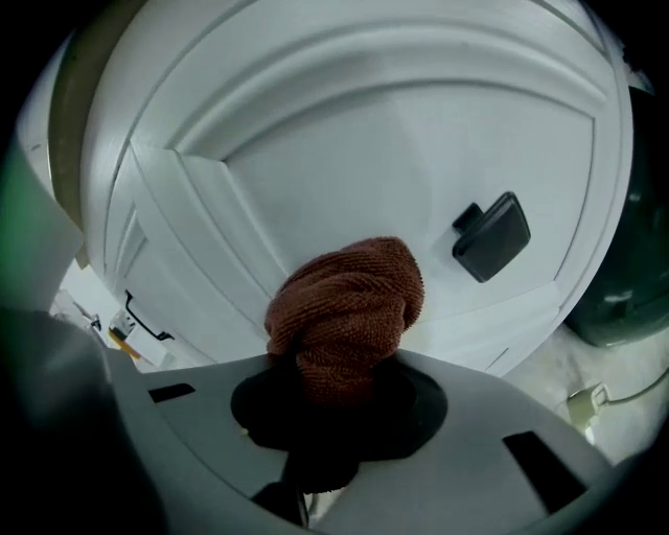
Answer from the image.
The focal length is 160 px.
<question>From the camera, how far is the cloth at pixel x=350, y=315? Reply in plain English.</question>
<answer>7.1 centimeters from the camera.</answer>
<question>Tell me how far into the scene point x=317, y=392 sits, measured from the camera. Reply in plain English.</question>
<answer>Maybe 6.7 centimeters.</answer>
<question>How far is the cloth at pixel x=350, y=315 located from point x=323, y=365? Reply in plain English.</question>
<answer>Roughly 2.8 centimeters.</answer>
<question>Please estimate how far point x=342, y=395 lies from point x=317, y=392. Reply in plain English.</question>
<answer>They're about 1.3 centimeters apart.</answer>
<question>I want to know how far point x=381, y=342 is from the camera. Reply in plain English.</question>
<answer>About 6.7 centimeters.</answer>
<question>What's the distance to point x=353, y=386 from the camera position? Reply in plain English.</question>
<answer>Estimated at 6.6 centimeters.</answer>
<question>what depth is point x=361, y=338 at
Reply in plain English.</question>
<answer>Around 6.6 centimeters.</answer>
